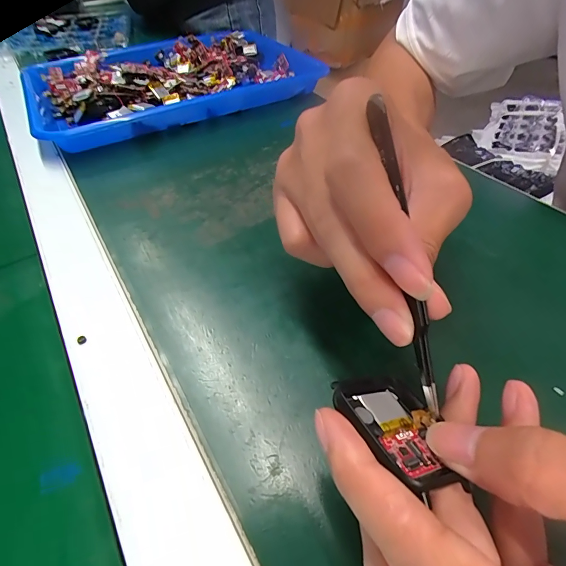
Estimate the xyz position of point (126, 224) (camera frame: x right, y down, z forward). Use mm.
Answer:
(-123, -45, 278)

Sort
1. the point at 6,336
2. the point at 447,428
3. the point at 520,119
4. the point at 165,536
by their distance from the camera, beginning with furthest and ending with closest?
the point at 520,119, the point at 6,336, the point at 165,536, the point at 447,428

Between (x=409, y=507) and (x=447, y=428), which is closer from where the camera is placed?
(x=409, y=507)

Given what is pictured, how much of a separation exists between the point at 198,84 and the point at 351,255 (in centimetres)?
41.5

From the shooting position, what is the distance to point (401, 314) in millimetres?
130

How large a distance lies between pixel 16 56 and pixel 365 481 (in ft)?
2.612

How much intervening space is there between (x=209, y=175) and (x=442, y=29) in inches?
8.89

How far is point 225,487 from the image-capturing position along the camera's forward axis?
0.497ft

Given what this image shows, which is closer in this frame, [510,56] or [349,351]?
[349,351]

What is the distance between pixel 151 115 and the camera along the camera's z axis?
0.351 m

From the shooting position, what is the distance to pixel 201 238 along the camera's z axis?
0.855 ft

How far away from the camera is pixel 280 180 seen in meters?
0.184

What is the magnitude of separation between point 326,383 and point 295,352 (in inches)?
0.95

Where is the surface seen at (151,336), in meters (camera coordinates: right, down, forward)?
(-0.076, 0.031, 0.205)

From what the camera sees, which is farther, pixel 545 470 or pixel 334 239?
pixel 334 239

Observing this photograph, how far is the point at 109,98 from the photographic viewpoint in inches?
15.34

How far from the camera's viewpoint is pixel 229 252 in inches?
9.94

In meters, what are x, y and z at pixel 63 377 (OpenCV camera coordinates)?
(-0.123, 0.053, 0.199)

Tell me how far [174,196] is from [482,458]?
276 millimetres

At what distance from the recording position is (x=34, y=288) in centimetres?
24.2

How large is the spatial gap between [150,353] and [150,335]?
0.040ft

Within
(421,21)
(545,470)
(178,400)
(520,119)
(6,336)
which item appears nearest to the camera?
(545,470)

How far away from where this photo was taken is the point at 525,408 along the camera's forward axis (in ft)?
0.424
